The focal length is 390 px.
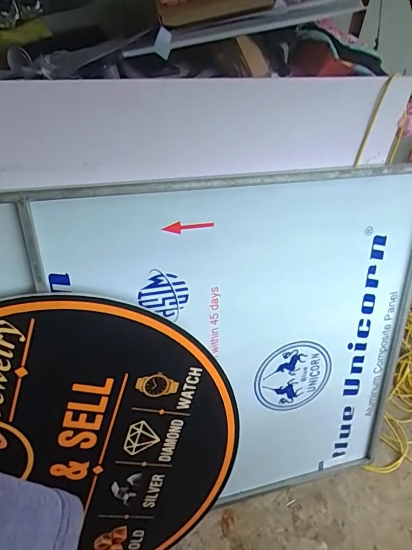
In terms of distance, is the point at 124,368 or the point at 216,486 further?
the point at 216,486

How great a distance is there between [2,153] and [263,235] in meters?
0.584

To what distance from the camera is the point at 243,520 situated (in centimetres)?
127.2

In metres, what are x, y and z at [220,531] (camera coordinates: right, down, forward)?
(0.046, 0.812, 1.250)

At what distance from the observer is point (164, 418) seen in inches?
38.81

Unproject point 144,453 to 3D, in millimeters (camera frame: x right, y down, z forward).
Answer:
(-157, 456, 1009)

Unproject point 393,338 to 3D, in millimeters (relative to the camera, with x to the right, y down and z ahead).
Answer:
(581, 196, 1205)

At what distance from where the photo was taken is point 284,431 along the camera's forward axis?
49.22 inches

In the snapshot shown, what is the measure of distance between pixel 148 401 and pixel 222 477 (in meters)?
0.350

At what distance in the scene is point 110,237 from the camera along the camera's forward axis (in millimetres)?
835

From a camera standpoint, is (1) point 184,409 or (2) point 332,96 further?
(1) point 184,409

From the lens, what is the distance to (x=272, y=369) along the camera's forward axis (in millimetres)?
1131

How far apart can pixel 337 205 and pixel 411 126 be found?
0.242m

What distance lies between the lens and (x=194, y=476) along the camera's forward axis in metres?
1.101

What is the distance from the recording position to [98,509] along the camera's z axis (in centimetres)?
103.7

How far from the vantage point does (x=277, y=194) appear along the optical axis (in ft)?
2.914

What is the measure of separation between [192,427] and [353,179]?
30.02 inches

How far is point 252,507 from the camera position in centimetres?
130.1

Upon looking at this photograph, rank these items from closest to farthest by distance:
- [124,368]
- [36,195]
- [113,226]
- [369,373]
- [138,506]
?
1. [36,195]
2. [113,226]
3. [124,368]
4. [138,506]
5. [369,373]

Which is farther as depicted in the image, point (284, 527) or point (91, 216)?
point (284, 527)

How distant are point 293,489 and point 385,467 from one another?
1.200 feet

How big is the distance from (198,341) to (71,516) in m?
0.711

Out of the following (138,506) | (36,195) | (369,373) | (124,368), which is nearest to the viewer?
(36,195)
